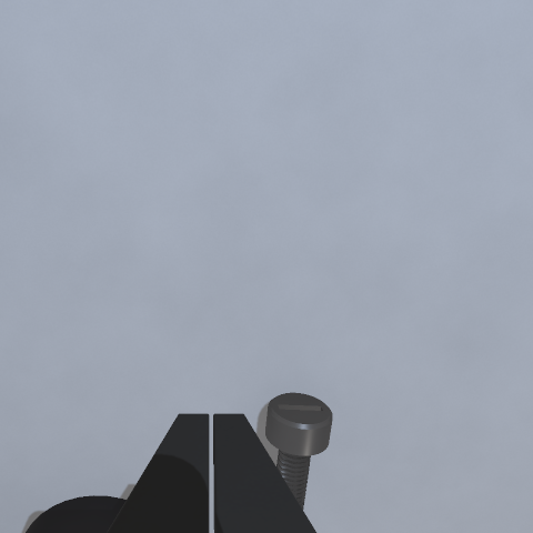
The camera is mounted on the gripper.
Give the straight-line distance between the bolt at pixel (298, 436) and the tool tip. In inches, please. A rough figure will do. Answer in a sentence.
The gap from the gripper tips to the bolt at pixel (298, 436) is around 5 in.
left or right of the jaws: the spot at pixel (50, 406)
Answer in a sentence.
The lateral correction needed for the spot at pixel (50, 406) is to the left.
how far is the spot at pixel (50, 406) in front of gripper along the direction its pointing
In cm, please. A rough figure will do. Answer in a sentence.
The forward offset of the spot at pixel (50, 406) from the gripper's fingertips along the tool axis is 13 cm.
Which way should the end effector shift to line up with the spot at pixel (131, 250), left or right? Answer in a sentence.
From the hand's current position, the spot at pixel (131, 250) is to the left.
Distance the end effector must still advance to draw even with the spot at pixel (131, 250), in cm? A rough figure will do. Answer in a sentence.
The gripper's remaining advance to be level with the spot at pixel (131, 250) is 13 cm.
